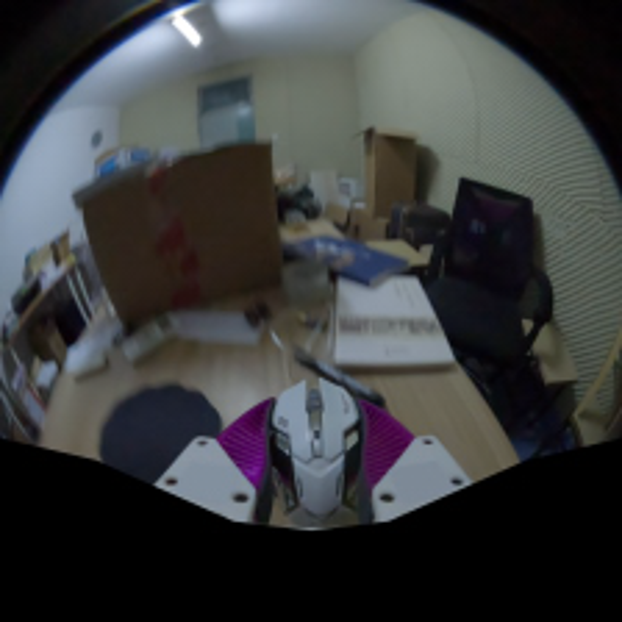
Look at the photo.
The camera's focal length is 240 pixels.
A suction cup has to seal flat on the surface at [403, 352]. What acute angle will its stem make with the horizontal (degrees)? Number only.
87
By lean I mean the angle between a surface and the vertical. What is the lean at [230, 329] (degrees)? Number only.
89
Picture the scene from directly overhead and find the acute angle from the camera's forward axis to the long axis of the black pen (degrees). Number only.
46
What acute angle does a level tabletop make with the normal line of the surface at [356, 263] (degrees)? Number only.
85
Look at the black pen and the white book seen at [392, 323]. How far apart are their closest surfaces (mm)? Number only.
10
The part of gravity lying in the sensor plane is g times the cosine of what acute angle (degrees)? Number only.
35
